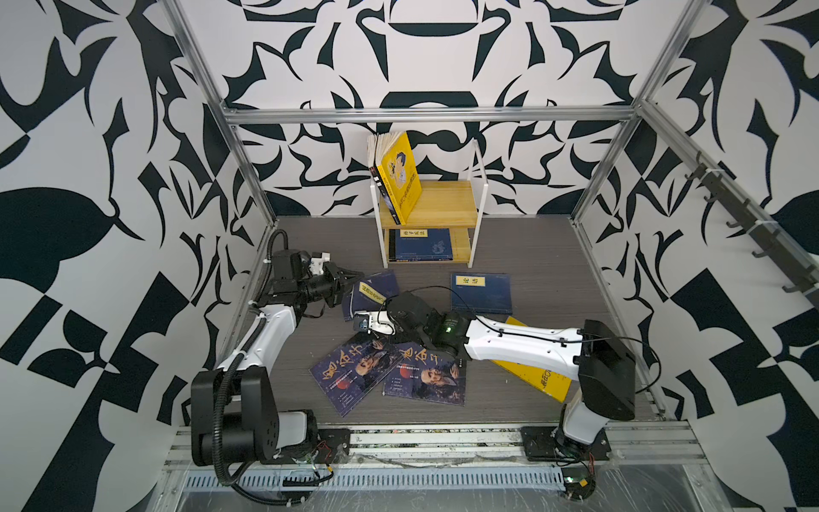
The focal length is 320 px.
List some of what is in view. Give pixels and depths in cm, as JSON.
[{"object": "wooden white frame bookshelf", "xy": [443, 224], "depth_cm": 94.2}, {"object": "black book leaning on shelf", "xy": [375, 170], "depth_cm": 78.4}]
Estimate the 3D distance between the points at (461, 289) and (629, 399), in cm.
59.8
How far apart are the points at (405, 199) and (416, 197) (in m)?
0.07
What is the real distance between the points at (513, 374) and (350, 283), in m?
0.49
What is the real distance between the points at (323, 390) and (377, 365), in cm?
14.7
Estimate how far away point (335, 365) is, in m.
0.86
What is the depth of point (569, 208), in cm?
127.1
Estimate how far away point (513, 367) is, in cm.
87.3
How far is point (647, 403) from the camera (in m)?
0.83
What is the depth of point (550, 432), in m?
0.77
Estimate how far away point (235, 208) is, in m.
1.06
